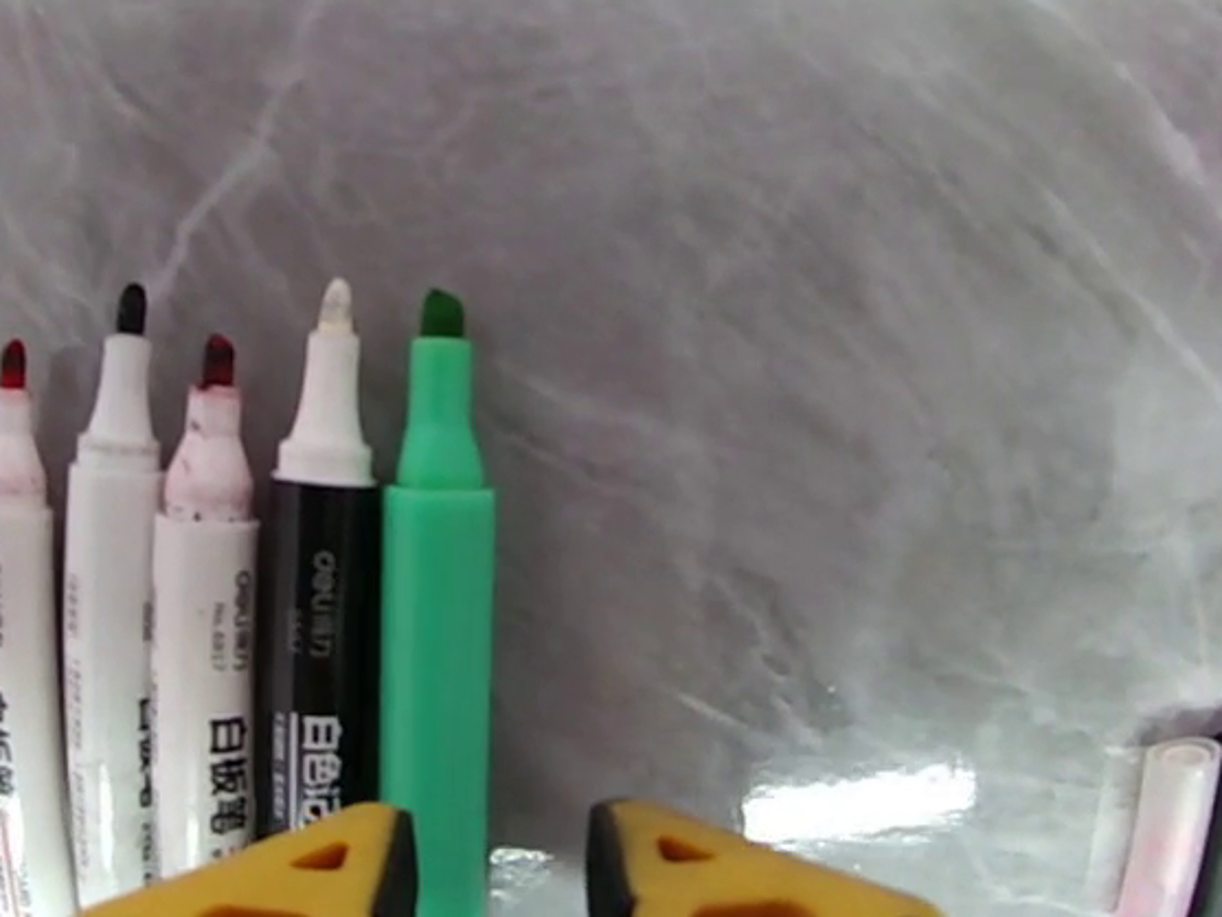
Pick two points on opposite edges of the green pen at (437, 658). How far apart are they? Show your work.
Real span ≈ 1.4 cm
Opposite edges: (382, 658), (490, 658)
Span in pixels = 490 - 382 = 108 px
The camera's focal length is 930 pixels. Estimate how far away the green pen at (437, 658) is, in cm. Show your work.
Distance from the camera = focal length × real span / span in pixels = 930 × 1.4 / 108 = 12.1 cm
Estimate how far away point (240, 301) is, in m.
0.133
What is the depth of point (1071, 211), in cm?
12.4
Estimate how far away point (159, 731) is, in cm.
11.9
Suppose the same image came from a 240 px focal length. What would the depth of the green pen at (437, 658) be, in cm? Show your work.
Distance from the camera = focal length × real span / span in pixels = 240 × 1.4 / 108 = 3.1 cm
